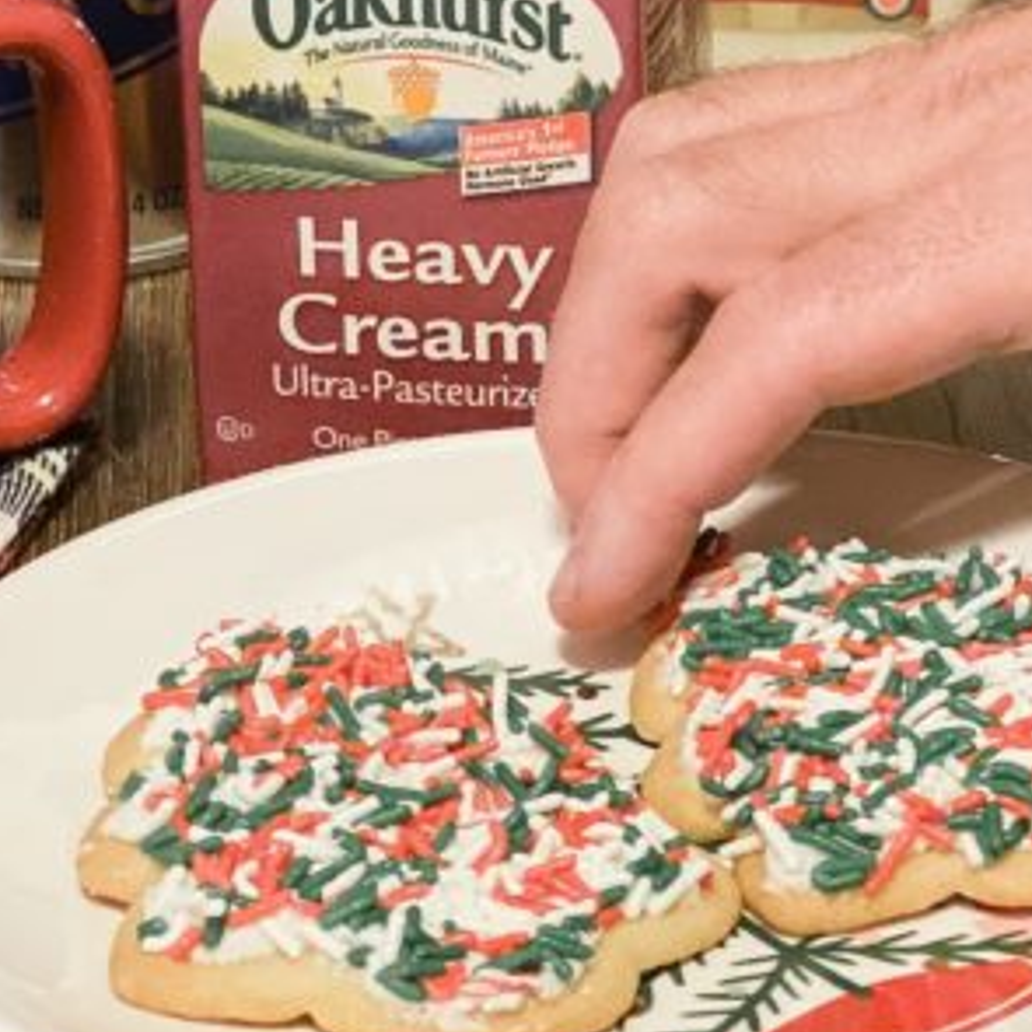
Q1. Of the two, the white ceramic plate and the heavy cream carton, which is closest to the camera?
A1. the white ceramic plate

